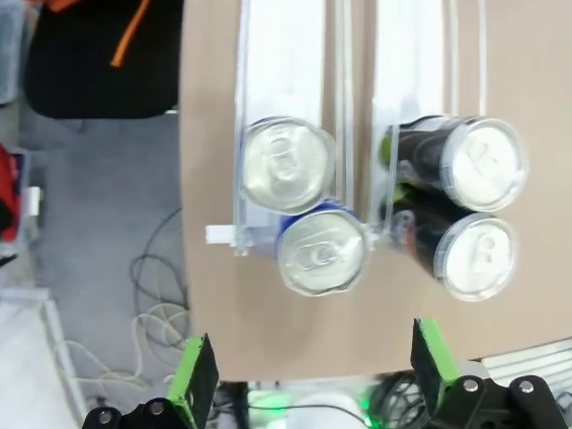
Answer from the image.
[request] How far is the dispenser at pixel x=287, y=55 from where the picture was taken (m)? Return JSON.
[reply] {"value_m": 0.305}
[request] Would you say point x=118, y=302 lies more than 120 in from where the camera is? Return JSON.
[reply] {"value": false}
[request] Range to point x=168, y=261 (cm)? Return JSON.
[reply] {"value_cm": 130.8}
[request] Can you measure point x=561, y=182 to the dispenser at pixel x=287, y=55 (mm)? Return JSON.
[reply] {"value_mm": 343}
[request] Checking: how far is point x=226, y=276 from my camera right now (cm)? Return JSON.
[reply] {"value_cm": 35.1}
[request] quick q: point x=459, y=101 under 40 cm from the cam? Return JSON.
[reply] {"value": true}
